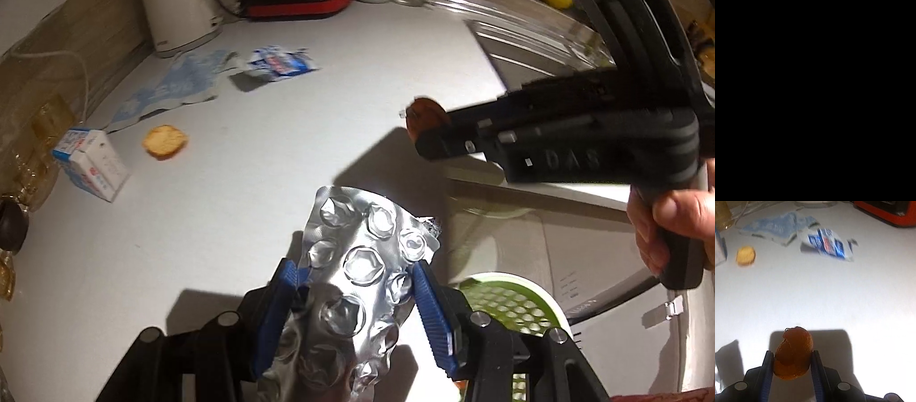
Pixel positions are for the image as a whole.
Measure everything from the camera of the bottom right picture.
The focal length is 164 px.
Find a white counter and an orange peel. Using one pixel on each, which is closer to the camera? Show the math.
White counter: at (844, 299), depth ≈ 21.8 cm
Orange peel: at (793, 355), depth ≈ 11.1 cm
Comparison: 11.1 < 21.8
Answer: orange peel
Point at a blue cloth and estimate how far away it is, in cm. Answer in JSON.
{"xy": [773, 225], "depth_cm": 35.0}
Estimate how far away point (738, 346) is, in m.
0.205
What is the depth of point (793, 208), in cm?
44.9
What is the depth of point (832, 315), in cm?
20.8
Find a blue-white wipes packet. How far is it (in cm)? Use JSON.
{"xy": [827, 244], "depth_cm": 26.9}
